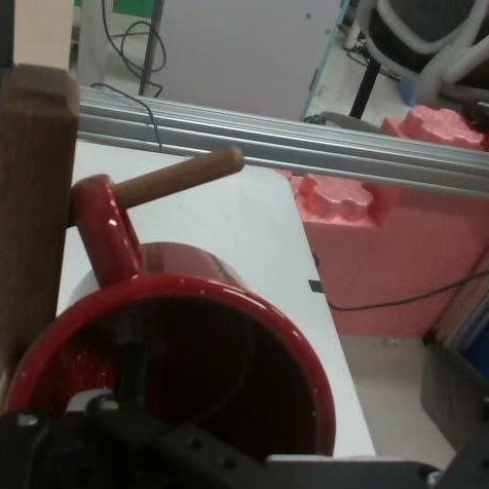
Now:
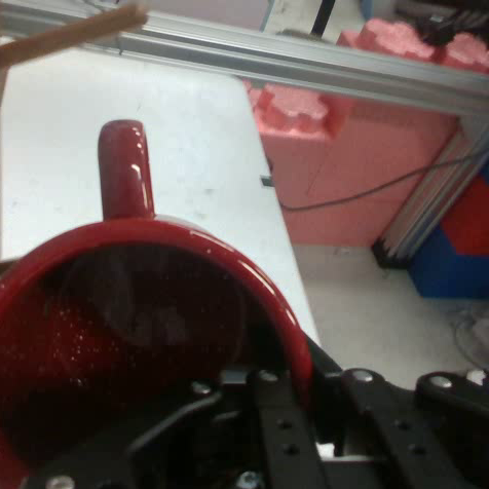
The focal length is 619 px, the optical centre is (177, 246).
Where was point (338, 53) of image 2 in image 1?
[384, 141]
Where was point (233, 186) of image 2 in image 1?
[281, 292]
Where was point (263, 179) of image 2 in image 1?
[311, 283]
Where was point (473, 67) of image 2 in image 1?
out of view
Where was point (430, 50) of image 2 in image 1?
[480, 137]
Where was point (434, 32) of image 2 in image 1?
[483, 118]
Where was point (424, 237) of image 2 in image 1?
[481, 329]
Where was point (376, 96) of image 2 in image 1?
[425, 184]
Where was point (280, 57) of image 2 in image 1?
[324, 147]
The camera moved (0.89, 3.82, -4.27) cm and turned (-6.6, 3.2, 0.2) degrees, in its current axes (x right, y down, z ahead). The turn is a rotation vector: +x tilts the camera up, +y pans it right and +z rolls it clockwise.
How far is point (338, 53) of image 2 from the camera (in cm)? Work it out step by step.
Same point in image 1: (384, 141)
Lens distortion: small
Without the rotation = (384, 141) rotated by (6.6, -3.2, -0.2) degrees = (351, 68)
Disparity in y = 68 - 53 = 15 px
Pixels from centre = 68 - 246 = -178 px
Depth = (focal length × move down - pixels from centre × move ahead) / disparity = (619 × 3.82 - (-178) × (-4.27)) / 15 = (2364.58 - 760.06) / 15 = 1604.52 / 15 = 107.0 cm
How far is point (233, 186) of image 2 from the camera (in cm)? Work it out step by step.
Same point in image 1: (281, 292)
Lens distortion: small
Without the rotation = (281, 292) rotated by (6.6, -3.2, -0.2) degrees = (246, 220)
Disparity in y = 220 - 186 = 34 px
Pixels from centre = 220 - 246 = -26 px
Depth = (focal length × move down - pixels from centre × move ahead) / disparity = (619 × 3.82 - (-26) × (-4.27)) / 34 = (2364.58 - 111.02) / 34 = 2253.56 / 34 = 66.3 cm
